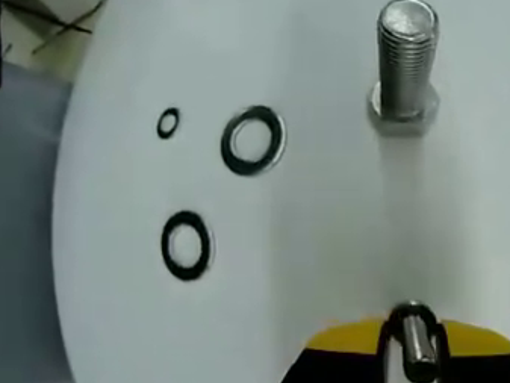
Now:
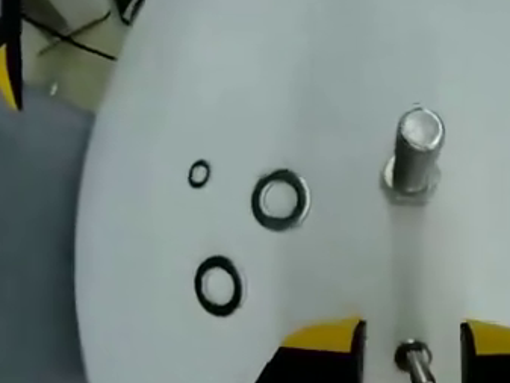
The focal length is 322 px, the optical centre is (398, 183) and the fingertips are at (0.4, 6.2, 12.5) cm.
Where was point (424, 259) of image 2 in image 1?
[423, 201]
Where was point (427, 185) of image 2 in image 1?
[423, 109]
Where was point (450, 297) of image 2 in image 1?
[456, 247]
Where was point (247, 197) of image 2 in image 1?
[216, 141]
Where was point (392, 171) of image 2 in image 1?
[380, 96]
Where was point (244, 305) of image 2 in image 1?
[213, 265]
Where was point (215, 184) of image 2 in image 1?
[184, 132]
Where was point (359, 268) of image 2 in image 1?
[345, 215]
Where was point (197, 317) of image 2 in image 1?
[166, 285]
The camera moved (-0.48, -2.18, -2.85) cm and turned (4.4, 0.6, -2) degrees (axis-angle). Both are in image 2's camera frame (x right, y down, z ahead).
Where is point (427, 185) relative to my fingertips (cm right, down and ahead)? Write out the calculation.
In image 1: (423, 109)
Lens distortion: small
Without the rotation = (423, 109) rotated by (-4.4, -0.6, 2) degrees = (421, 136)
Shift in y = 136 - 185 = -49 px
Pixels from centre = 136 - 183 = -47 px
Depth = (focal length * move down - pixels from centre * move ahead) / shift = (322 * (-2.18) - (-47) * (-2.85)) / (-49) = (-701.96 - 133.95) / (-49) = -835.91 / (-49) = 17.1 cm
Right of the camera = (x - centre x) * depth / focal length = (427 - 398) * 17.1 / 322 = 1.5 cm
Down from the camera = (y - centre y) * depth / focal length = (185 - 183) * 17.1 / 322 = 0.1 cm
Offset = (right, down, depth) - fingertips = (1.5, 0.1, 17.1) - (0.4, 6.2, 12.5) = (1.1, -6.1, 4.6) cm
Between the fingers? no
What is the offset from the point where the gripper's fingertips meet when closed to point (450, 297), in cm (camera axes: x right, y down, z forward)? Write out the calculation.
In image 1: (456, 247)
Lens distortion: too large to triangulate
Depth by eye ~ 16.4 cm
Right of the camera ~ 2.8 cm
Down from the camera ~ 6.2 cm
Offset = (right, down, depth) - fingertips = (2.8, 6.2, 16.4) - (0.4, 6.2, 12.5) = (2.4, 0.0, 3.9) cm
Between the fingers? no
